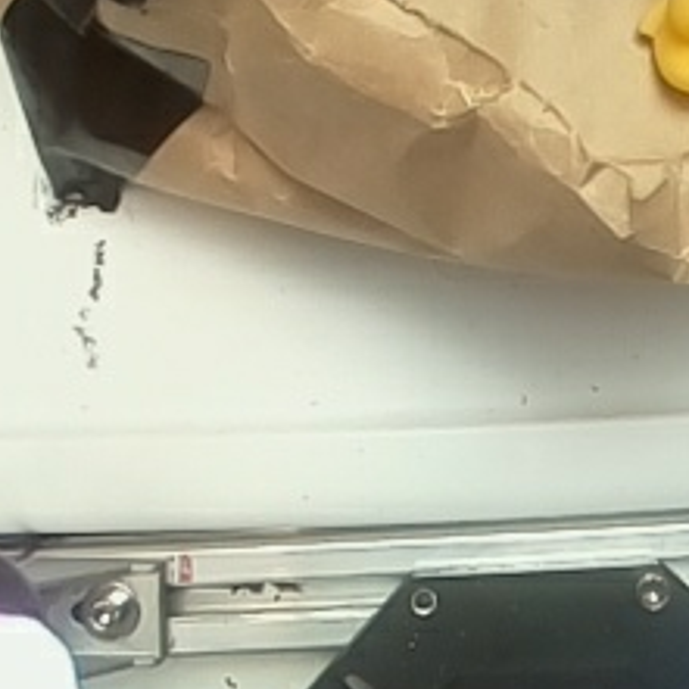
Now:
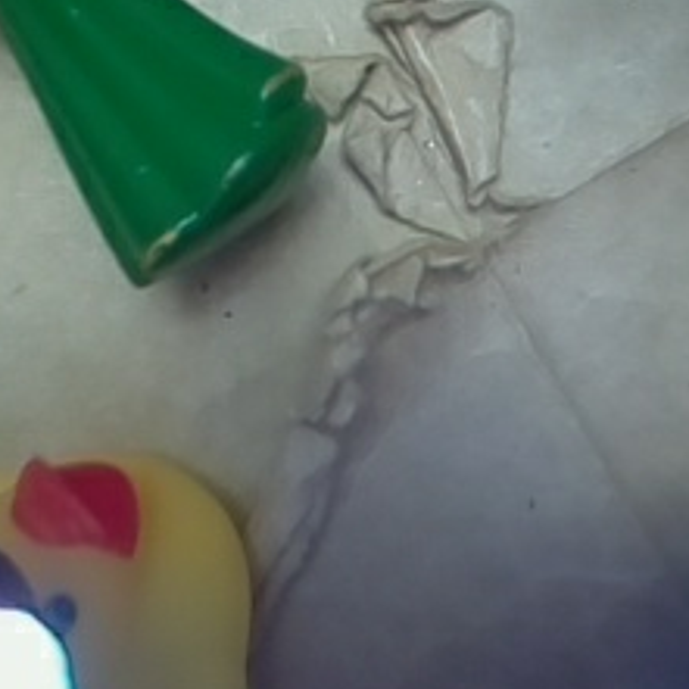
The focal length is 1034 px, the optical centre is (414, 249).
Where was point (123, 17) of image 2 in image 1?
out of view
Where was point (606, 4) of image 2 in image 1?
out of view
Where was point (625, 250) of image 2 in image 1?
out of view
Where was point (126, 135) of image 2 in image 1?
out of view
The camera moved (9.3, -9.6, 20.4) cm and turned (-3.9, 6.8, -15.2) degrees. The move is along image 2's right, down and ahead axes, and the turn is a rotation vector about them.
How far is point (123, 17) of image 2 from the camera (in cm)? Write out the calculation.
In image 1: out of view, so can't triangulate
Depth ≈ 8.0 cm
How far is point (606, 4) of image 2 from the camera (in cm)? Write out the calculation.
In image 1: out of view, so can't triangulate
Depth ≈ 10.2 cm
